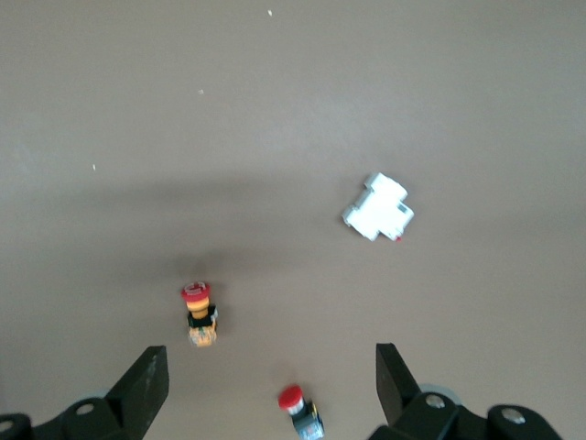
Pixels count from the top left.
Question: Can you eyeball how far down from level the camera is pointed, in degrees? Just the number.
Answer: 80

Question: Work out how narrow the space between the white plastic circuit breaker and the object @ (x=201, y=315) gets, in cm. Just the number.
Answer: 20

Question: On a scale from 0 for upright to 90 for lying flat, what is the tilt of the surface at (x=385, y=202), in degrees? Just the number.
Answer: 89

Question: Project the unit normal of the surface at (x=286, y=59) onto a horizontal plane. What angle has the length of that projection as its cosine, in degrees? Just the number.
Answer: 90

